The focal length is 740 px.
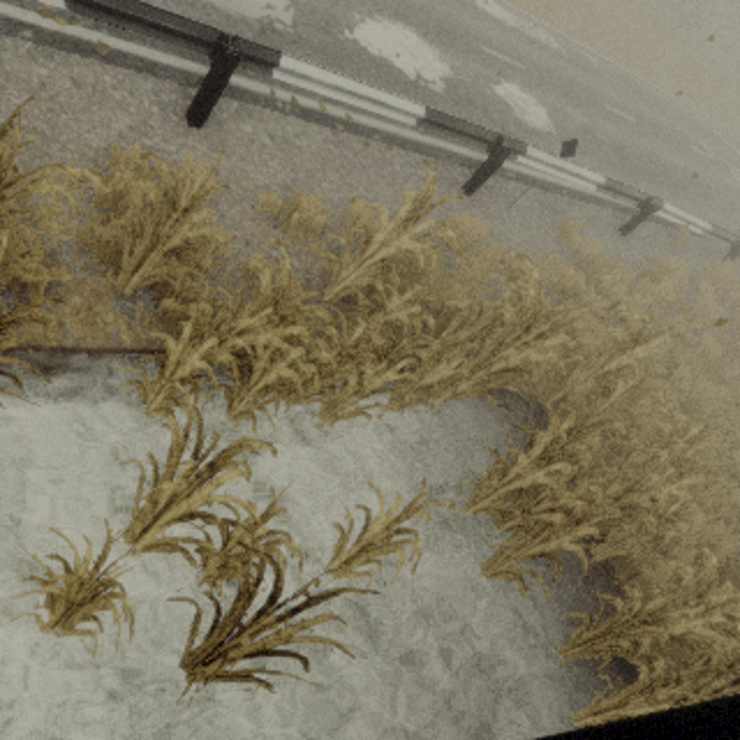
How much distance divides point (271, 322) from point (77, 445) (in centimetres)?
179

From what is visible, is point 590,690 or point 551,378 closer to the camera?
point 590,690

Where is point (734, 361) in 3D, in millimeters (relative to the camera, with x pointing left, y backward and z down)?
(-6635, -14876, -27)

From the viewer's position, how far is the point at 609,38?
2687cm

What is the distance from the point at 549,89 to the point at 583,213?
13.7 ft

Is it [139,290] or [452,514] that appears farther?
[452,514]

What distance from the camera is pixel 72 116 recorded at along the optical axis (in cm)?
718

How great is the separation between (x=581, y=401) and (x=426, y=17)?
8.99m

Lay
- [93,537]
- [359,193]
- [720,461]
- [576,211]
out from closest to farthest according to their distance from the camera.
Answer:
[93,537] → [359,193] → [720,461] → [576,211]

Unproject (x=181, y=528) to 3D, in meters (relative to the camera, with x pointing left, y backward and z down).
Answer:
(1.50, -5.60, 1.27)

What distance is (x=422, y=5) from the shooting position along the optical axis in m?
15.4

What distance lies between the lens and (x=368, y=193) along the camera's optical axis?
10073 mm

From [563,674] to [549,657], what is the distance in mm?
198

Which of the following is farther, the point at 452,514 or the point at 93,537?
the point at 452,514

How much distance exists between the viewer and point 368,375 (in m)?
6.10

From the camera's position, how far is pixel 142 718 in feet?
14.8

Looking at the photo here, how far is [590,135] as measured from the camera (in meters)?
17.6

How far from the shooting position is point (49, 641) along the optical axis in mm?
4455

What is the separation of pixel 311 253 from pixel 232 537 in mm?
4145

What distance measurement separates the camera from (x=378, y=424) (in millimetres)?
7817

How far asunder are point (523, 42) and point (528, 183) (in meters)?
6.51

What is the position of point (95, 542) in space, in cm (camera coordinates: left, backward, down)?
(201, -508, 127)

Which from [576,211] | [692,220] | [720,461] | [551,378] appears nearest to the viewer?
[551,378]
